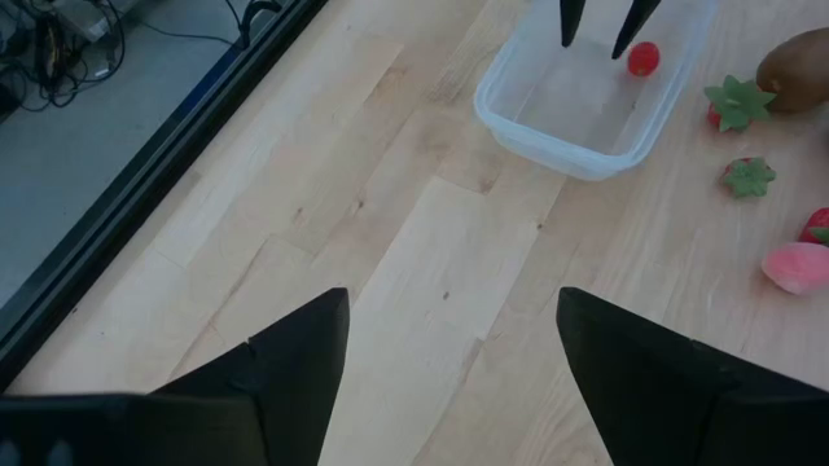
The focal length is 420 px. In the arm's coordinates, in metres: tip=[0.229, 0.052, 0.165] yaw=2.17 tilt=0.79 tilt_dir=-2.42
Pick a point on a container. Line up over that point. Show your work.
Container: pixel (571, 111)
Going straight down, the gripper lands at: (468, 382)
Error right in the image ≈ 0.094 m
Error up in the image ≈ 0.206 m
Image right, in the arm's axes = (cos(yaw), sin(yaw)) = (cos(2.17), sin(2.17)) = (-0.564, 0.826)
Image up, in the arm's axes = (-sin(yaw), cos(yaw)) = (-0.826, -0.564)
Move = error right × image right + error up × image up = 0.094 × (-0.564, 0.826) + 0.206 × (-0.826, -0.564) = (-0.223, -0.039) m
New position = tip + move = (0.229, 0.052) + (-0.223, -0.039) = (0.006, 0.013) m
Distance to move = √((-0.223)² + (-0.039)²) = 0.226 m
Lined up already (within 0.02 m)? 0.226 ≥ 0.02, so no
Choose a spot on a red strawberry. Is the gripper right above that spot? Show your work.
Red strawberry: pixel (643, 57)
Going straight down, the gripper lands at: (468, 382)
Error right in the image ≈ 0.147 m
Error up in the image ≈ 0.235 m
Image right, in the arm's axes = (cos(yaw), sin(yaw)) = (cos(2.17), sin(2.17)) = (-0.564, 0.826)
Image up, in the arm's axes = (-sin(yaw), cos(yaw)) = (-0.826, -0.564)
Move = error right × image right + error up × image up = 0.147 × (-0.564, 0.826) + 0.235 × (-0.826, -0.564) = (-0.277, -0.011) m
New position = tip + move = (0.229, 0.052) + (-0.277, -0.011) = (-0.048, 0.041) m
Distance to move = √((-0.277)² + (-0.011)²) = 0.277 m
Lined up (within 0.02 m)? 0.277 ≥ 0.02, so no
